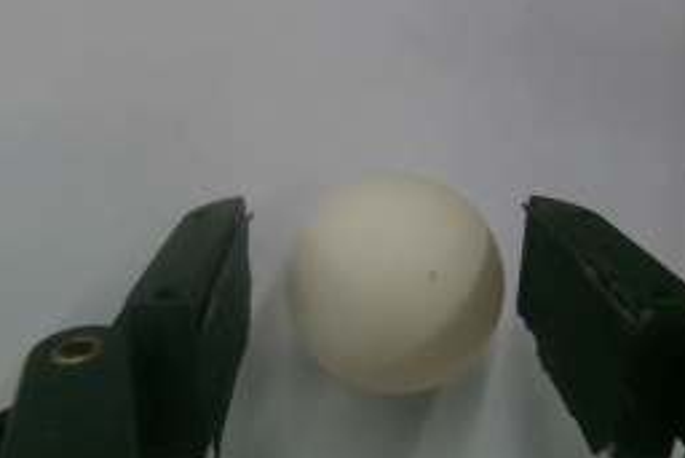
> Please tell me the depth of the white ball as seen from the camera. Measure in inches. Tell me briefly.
It's about 3.1 in away.
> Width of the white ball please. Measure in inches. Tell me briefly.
roughly 1.3 in
